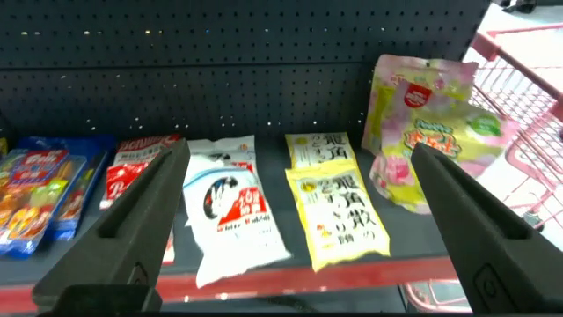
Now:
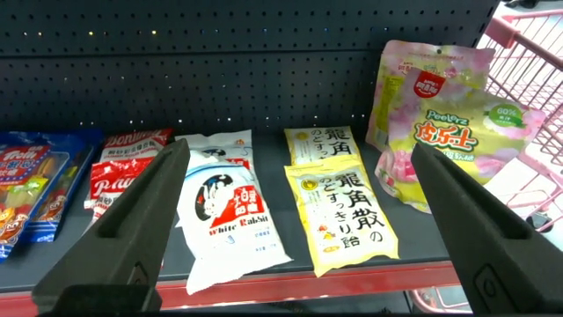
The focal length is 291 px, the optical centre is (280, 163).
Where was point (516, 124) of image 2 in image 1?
[494, 133]
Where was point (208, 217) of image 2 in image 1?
[216, 216]
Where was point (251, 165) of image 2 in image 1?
[254, 168]
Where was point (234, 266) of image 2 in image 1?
[239, 260]
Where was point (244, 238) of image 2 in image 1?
[248, 235]
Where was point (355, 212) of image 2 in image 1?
[350, 212]
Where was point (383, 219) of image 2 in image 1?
[375, 219]
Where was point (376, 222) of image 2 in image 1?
[370, 221]
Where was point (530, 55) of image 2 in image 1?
[512, 67]
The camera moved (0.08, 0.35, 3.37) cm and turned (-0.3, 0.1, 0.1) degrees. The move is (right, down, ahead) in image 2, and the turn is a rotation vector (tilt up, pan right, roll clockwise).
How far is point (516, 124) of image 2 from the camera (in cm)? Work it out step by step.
Match in image 1: (494, 133)
Lens distortion: small
Without the rotation = (494, 133) rotated by (0.3, -0.1, -0.1) degrees = (493, 131)
Parallax in x = 493 - 516 = -23 px
Pixels from centre = 493 - 280 = 213 px
Depth = (focal length * move right - pixels from centre * move ahead) / parallax = (291 * 0.08 - 213 * 3.37) / (-23) = (23.28 - 717.81) / (-23) = -694.53 / (-23) = 30.2 cm
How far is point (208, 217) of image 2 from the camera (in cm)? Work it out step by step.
Match in image 1: (216, 216)
Lens distortion: small
Without the rotation = (216, 216) rotated by (0.3, -0.1, -0.1) degrees = (216, 215)
Parallax in x = 216 - 208 = 8 px, too small to triangulate
Depth by eye ≈ 35.6 cm
